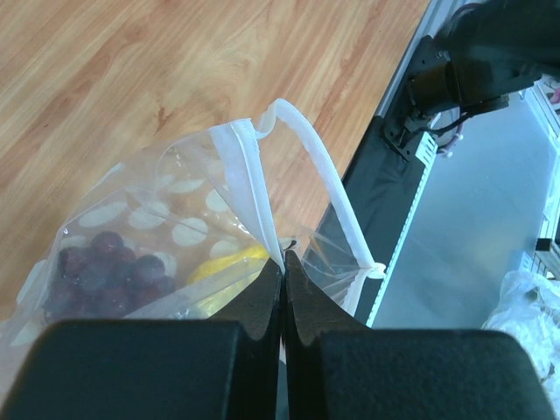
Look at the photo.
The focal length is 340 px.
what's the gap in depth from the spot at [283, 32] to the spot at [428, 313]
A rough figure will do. 13 centimetres
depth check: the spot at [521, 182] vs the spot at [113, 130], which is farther The spot at [521, 182]
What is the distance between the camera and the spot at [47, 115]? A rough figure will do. 26 centimetres
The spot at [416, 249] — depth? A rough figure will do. 49 centimetres
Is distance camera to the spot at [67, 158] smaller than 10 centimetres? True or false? False
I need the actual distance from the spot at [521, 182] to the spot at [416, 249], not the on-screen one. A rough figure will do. 36 centimetres
